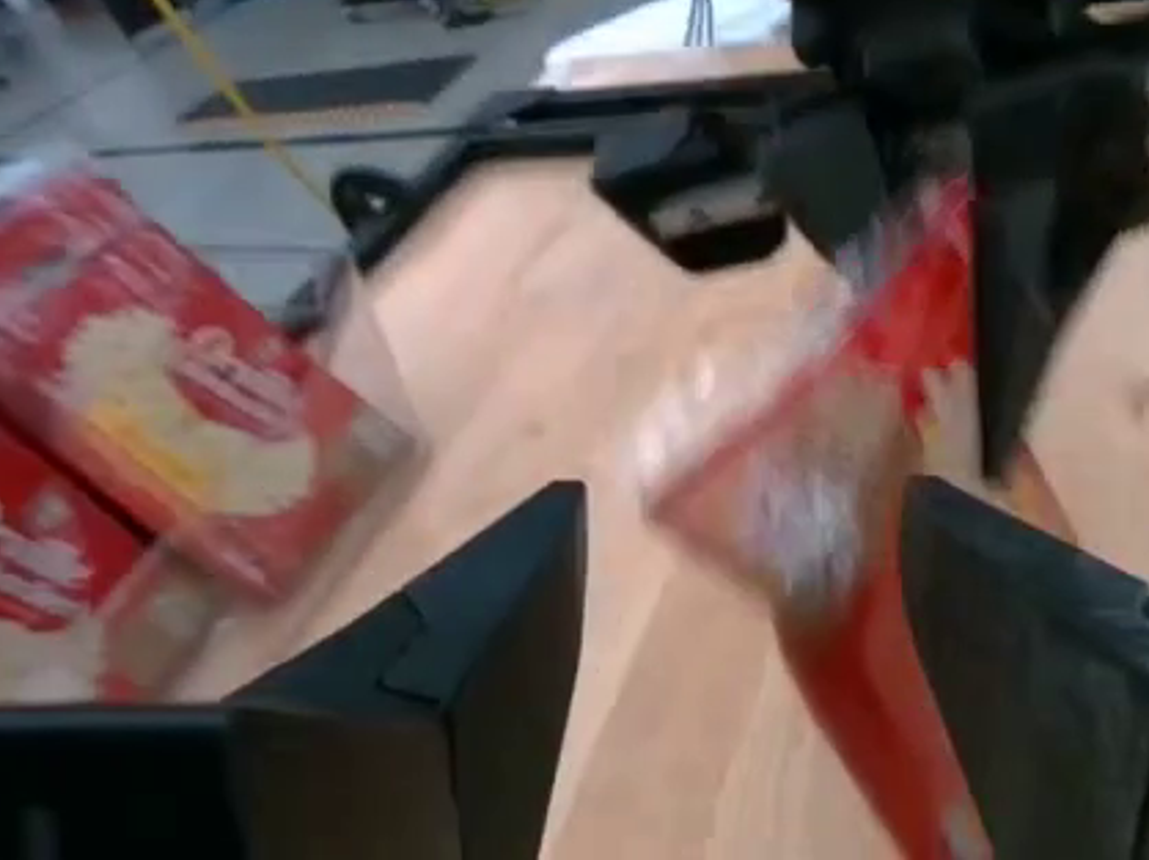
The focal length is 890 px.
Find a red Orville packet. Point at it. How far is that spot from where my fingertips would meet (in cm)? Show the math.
Where the fingertips would meet: pixel (749, 530), depth ≈ 11.0 cm
Red Orville packet: pixel (39, 292), depth ≈ 36.6 cm
Forward = object depth - fingertip depth = 36.6 - 11.0 = 25.6 cm
Right of the fingertips ≈ -27.0 cm
Down from the fingertips ≈ -5.3 cm
Distance = √(forward² + right² + down²) = √(25.6² + (-27.0)² + (-5.3)²) = 37.6 cm
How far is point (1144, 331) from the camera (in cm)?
38.0
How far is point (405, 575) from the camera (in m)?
0.384
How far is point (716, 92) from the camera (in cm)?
63.8
